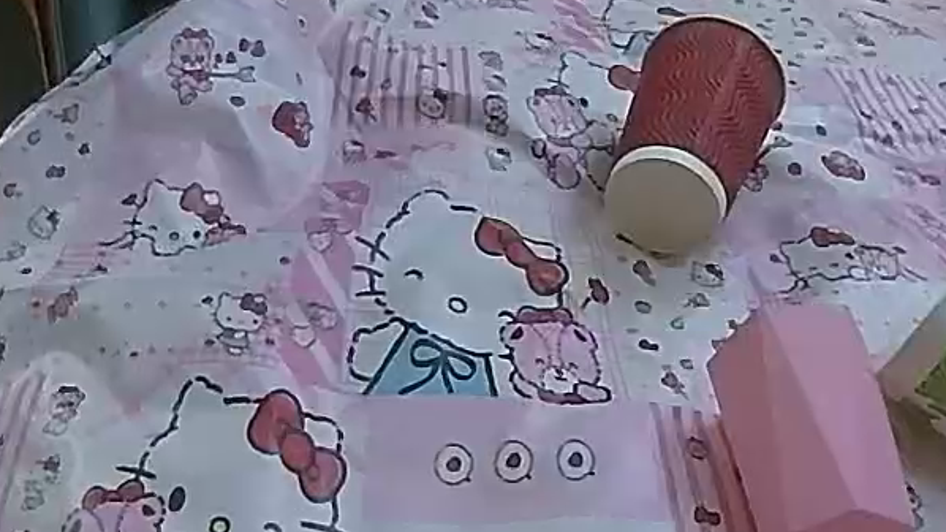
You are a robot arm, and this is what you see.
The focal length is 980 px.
Input: To group a napkin with the ribbed red paper cup, which side of the photo, left or right, should it be placed on?
Output: right
Input: Taking x to grow rightward, would the offset dx = x_centre - x_object for the ribbed red paper cup be negative or positive?
Output: negative
